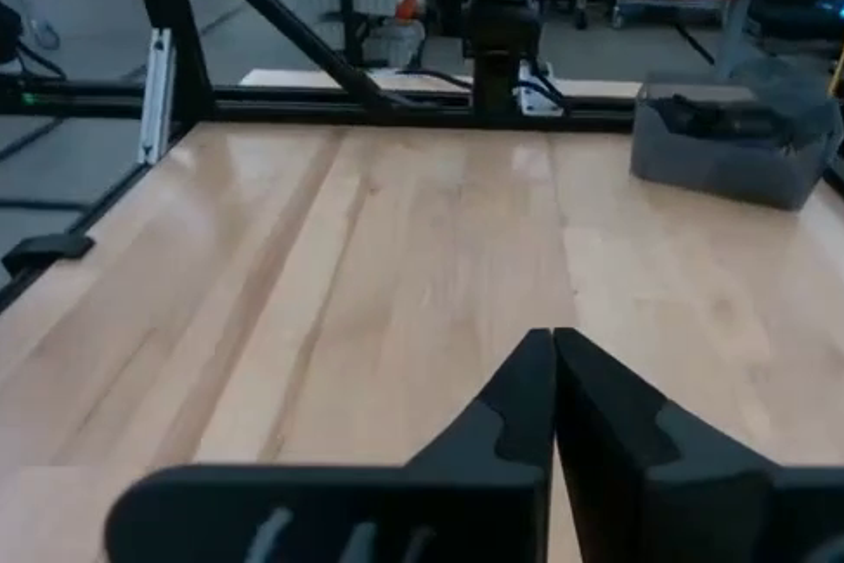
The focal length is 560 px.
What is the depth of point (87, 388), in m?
0.34
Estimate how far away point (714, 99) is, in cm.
57.6
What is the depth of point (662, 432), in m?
0.07
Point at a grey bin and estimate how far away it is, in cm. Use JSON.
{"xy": [759, 175], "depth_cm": 52.6}
